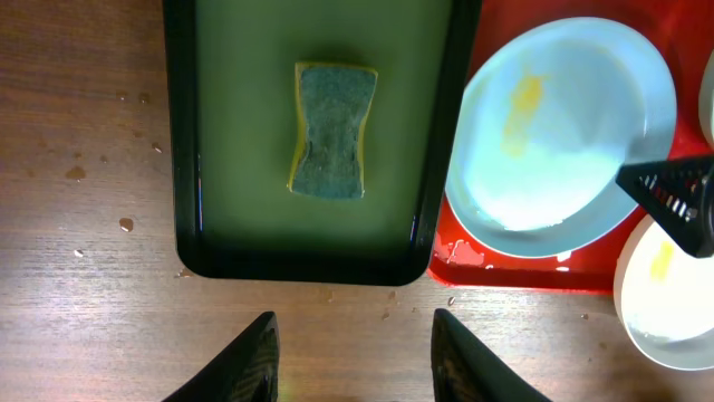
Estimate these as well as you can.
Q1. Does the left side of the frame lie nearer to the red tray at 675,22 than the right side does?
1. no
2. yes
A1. 1

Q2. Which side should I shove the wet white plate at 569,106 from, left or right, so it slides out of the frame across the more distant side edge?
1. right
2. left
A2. 1

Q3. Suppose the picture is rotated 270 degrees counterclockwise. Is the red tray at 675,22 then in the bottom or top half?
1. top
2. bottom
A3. 2

